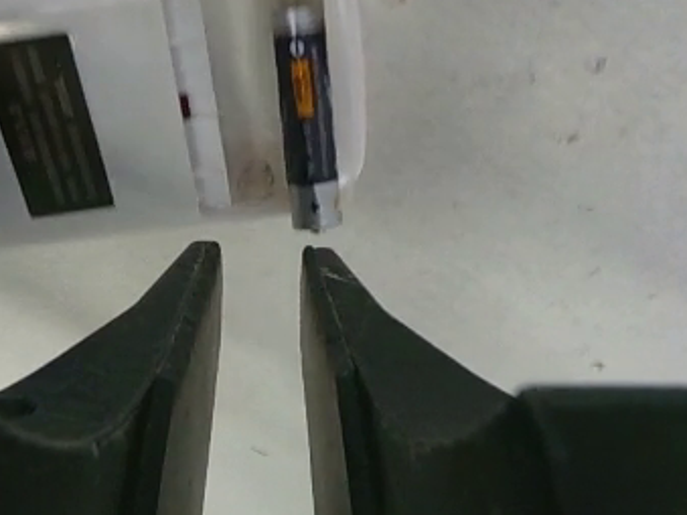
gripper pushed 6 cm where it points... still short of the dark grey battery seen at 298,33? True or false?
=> False.
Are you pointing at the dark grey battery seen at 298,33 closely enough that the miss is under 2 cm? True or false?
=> False.
